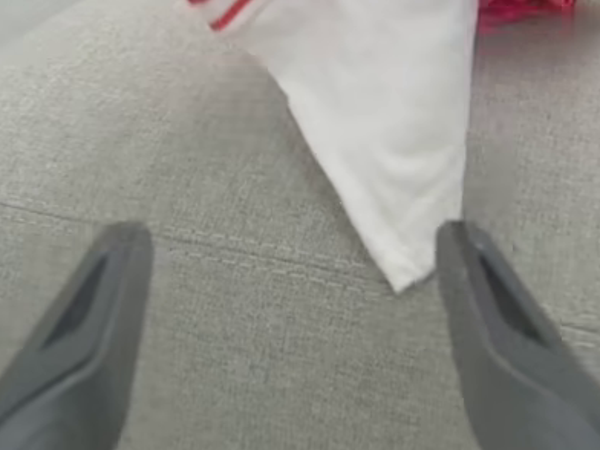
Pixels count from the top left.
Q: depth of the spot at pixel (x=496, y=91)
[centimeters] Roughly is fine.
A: 31 cm
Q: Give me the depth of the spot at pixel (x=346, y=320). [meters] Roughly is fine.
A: 0.25 m
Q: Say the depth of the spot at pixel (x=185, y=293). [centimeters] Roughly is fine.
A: 27 cm
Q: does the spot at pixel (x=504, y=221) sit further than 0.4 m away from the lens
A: No
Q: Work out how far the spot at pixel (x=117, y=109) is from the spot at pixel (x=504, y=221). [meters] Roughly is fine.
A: 0.17 m
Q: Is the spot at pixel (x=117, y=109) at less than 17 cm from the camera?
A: No
